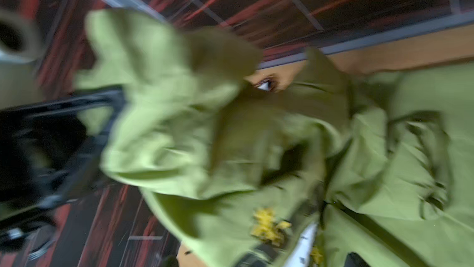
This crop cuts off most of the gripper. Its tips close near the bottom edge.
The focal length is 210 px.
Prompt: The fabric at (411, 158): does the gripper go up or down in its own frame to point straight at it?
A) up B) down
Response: B)

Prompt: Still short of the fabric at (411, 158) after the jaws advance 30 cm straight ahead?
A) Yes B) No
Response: B)

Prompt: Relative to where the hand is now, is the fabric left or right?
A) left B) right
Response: B)

